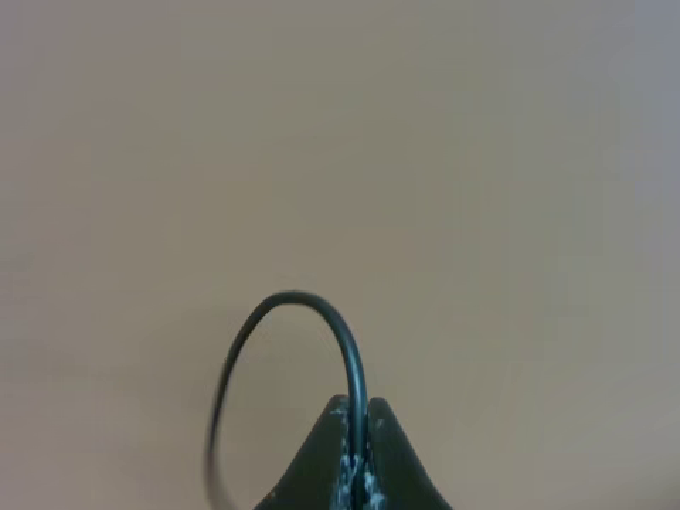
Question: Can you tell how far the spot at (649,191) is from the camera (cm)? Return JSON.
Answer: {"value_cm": 27.4}

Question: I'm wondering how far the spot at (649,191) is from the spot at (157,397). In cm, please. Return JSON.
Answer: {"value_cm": 32.6}

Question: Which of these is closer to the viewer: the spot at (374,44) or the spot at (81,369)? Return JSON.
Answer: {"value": "spot at (374,44)"}

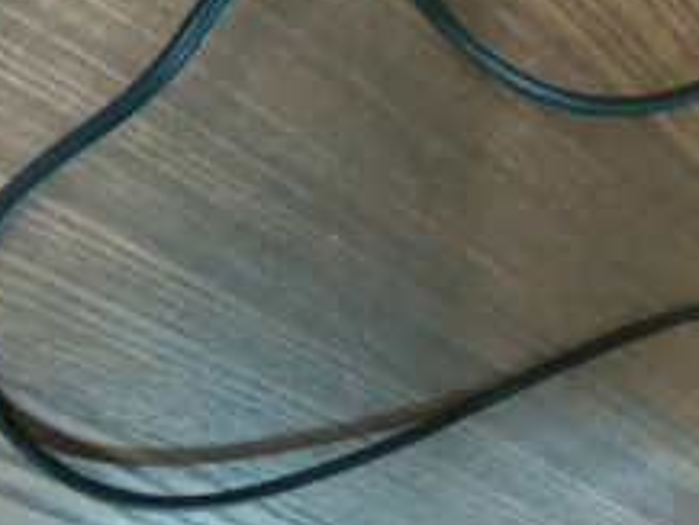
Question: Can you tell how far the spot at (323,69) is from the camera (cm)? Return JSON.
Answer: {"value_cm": 19.2}

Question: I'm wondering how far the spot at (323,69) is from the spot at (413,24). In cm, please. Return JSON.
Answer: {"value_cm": 1.9}

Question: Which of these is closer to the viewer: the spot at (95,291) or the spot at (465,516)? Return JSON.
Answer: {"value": "spot at (95,291)"}

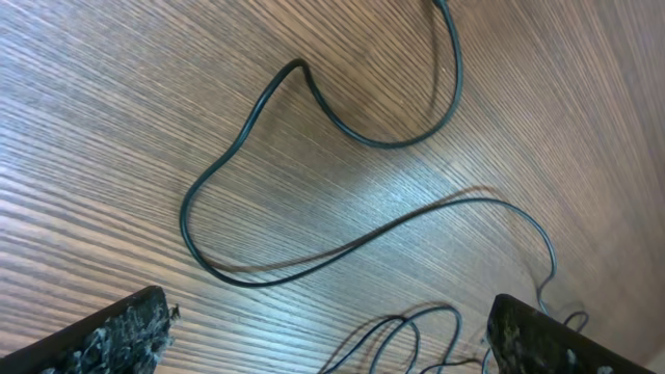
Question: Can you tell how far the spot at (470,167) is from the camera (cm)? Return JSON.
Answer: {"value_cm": 25.2}

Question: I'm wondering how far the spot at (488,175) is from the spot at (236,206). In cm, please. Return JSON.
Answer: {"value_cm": 19.2}

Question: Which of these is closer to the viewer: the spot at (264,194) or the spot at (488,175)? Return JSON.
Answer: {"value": "spot at (264,194)"}

